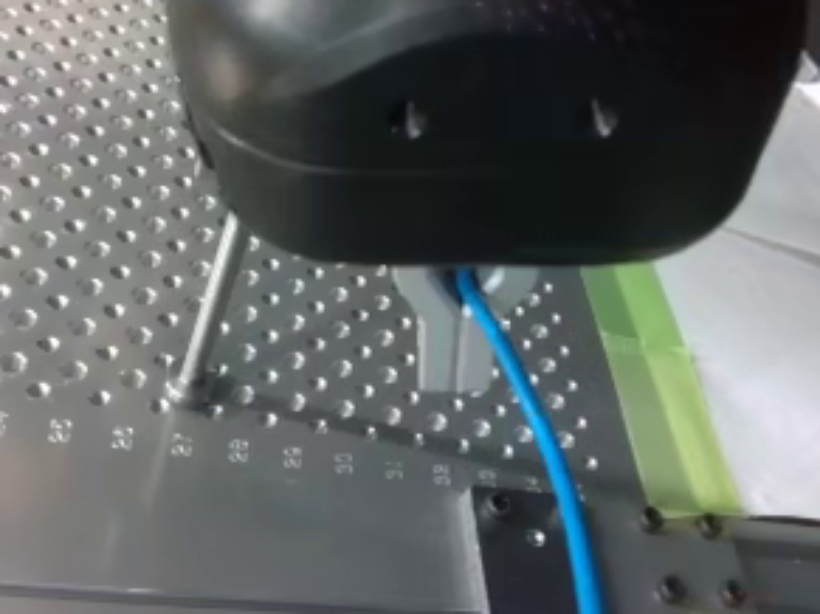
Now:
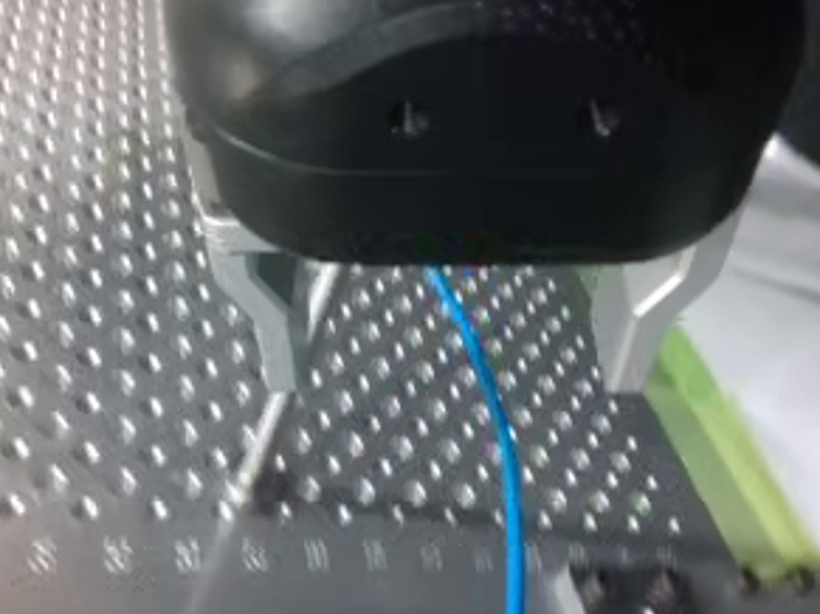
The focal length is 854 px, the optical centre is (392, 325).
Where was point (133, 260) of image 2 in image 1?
[123, 176]
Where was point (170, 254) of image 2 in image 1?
[158, 173]
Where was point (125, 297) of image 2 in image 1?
[109, 209]
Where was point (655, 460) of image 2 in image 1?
[591, 403]
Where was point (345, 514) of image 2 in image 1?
[273, 418]
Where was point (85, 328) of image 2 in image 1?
[68, 235]
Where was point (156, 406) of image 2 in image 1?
[119, 309]
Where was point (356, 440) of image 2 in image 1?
[299, 356]
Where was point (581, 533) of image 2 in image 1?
[497, 460]
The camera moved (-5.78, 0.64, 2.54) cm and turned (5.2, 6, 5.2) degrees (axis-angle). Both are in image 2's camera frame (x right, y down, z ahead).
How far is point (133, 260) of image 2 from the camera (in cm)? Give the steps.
In image 1: (123, 176)
Lens distortion: small
Corrected for the turn = (123, 176) rotated by (-5.2, -6, -5.2) degrees = (15, 280)
Shift in x = 15 - 133 = -118 px
Pixels from centre = 15 - 392 = -377 px
Depth = (focal length × move right - pixels from centre × move ahead) / shift = (854 × (-5.78) - (-377) × 2.54) / (-118) = (-4936.12 - (-957.58)) / (-118) = -3978.54 / (-118) = 33.7 cm
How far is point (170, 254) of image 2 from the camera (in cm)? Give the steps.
In image 1: (158, 173)
Lens distortion: small
Corrected for the turn = (158, 173) rotated by (-5.2, -6, -5.2) degrees = (52, 274)
Shift in x = 52 - 170 = -118 px
Pixels from centre = 52 - 392 = -340 px
Depth = (focal length × move right - pixels from centre × move ahead) / shift = (854 × (-5.78) - (-340) × 2.54) / (-118) = (-4936.12 - (-863.6)) / (-118) = -4072.52 / (-118) = 34.5 cm
